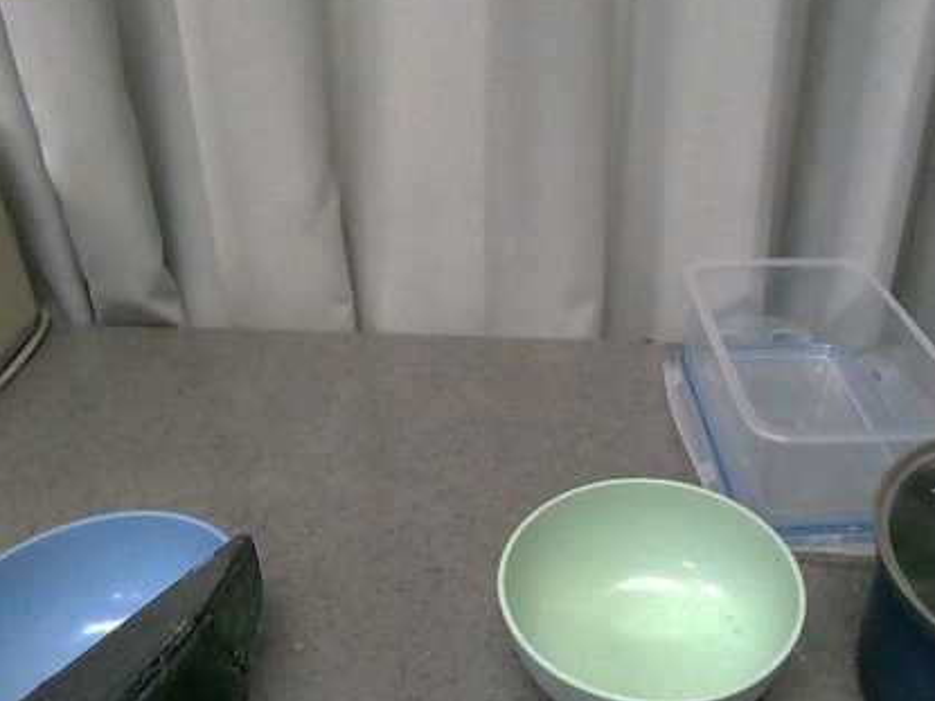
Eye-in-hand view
Q1. side-to-side offset of the blue bowl at x=46, y=602 from fingertips
I need it in centimetres.
A1. Left 24.2 cm.

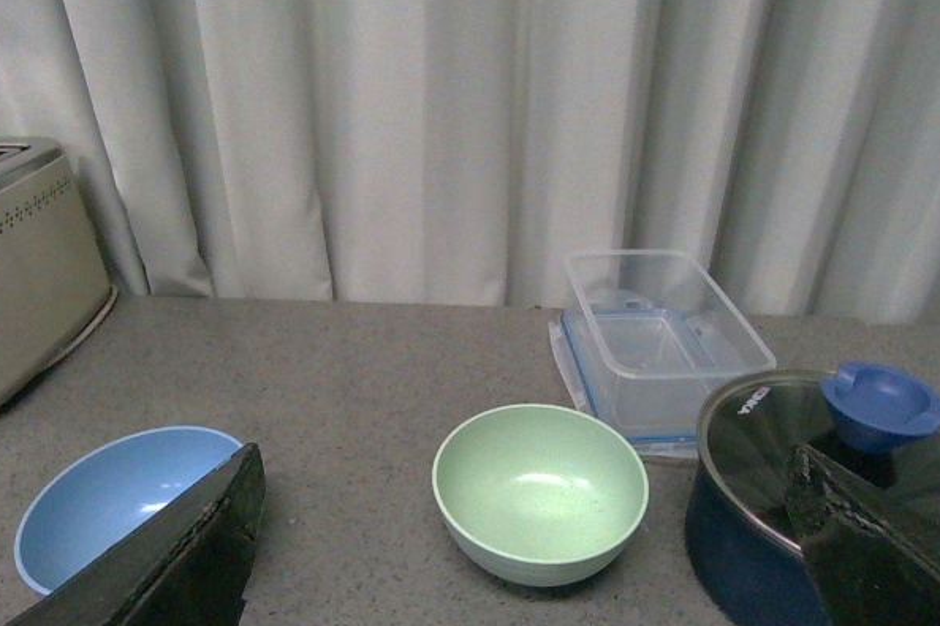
Q2. side-to-side offset of the green bowl at x=542, y=487 from fingertips
I need it in centimetres.
A2. Right 4.9 cm.

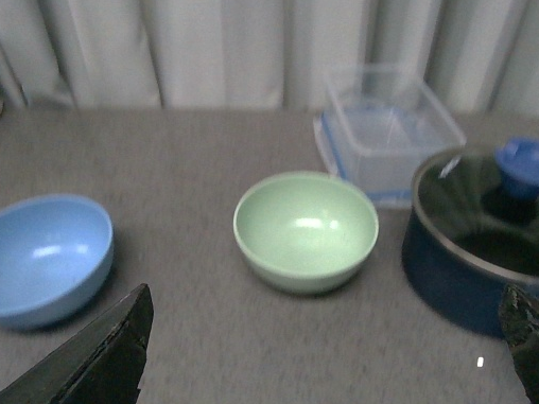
Q3. side-to-side offset of the blue bowl at x=28, y=267 from fingertips
I need it in centimetres.
A3. Left 24.9 cm.

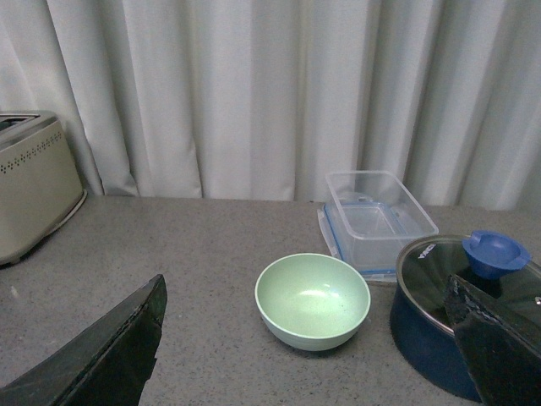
Q4. side-to-side offset of the green bowl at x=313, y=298 from fingertips
I need it in centimetres.
A4. Right 4.7 cm.

